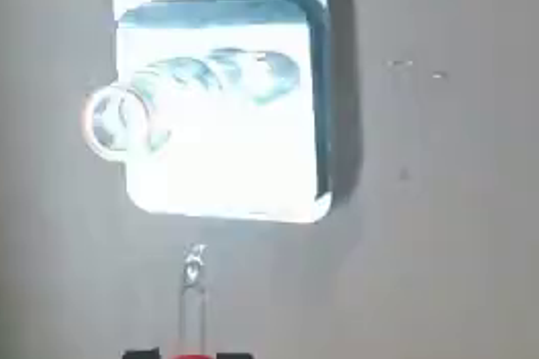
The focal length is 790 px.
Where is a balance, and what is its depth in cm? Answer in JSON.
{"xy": [213, 119], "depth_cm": 52.1}
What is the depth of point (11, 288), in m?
0.648
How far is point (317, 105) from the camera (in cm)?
49.7
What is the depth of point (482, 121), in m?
0.492
